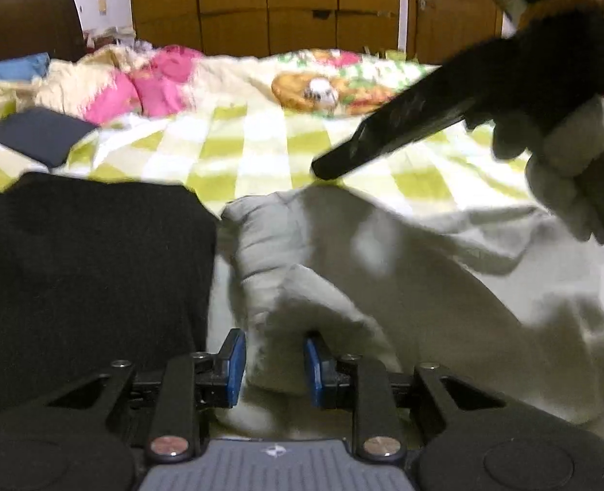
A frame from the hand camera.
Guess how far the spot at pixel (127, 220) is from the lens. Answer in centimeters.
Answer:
Looking through the camera, the spot at pixel (127, 220) is about 23.2 cm away.
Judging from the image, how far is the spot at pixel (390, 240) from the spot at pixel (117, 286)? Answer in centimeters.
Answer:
The real-world distance between the spot at pixel (390, 240) and the spot at pixel (117, 286) is approximately 15.8 cm.
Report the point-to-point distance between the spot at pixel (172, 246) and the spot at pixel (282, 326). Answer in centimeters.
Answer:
The spot at pixel (172, 246) and the spot at pixel (282, 326) are 12.5 cm apart.
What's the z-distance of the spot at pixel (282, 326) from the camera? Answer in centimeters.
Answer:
The spot at pixel (282, 326) is at a depth of 14.1 cm.
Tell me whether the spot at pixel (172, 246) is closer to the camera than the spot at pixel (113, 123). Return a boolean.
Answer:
True
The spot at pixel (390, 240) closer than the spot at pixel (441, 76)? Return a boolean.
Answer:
False
